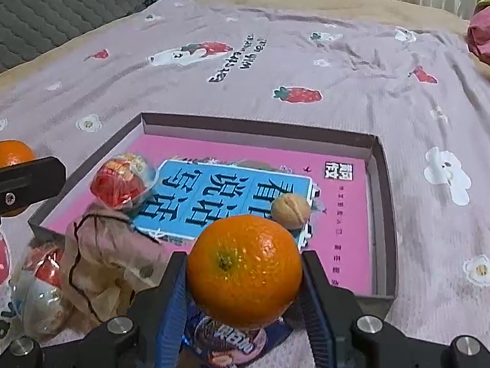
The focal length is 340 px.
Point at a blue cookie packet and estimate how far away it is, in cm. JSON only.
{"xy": [223, 348], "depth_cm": 18.5}
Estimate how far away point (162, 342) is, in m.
0.07
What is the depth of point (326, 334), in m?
0.07
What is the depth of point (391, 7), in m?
1.21
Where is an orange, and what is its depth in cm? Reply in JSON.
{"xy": [244, 261], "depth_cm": 9.9}
